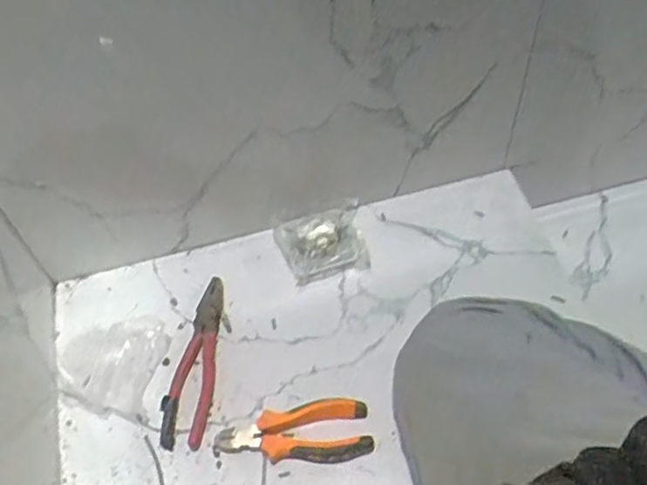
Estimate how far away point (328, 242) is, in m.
0.80
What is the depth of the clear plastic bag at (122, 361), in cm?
75.4
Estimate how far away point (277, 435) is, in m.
0.69
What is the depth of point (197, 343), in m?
0.74
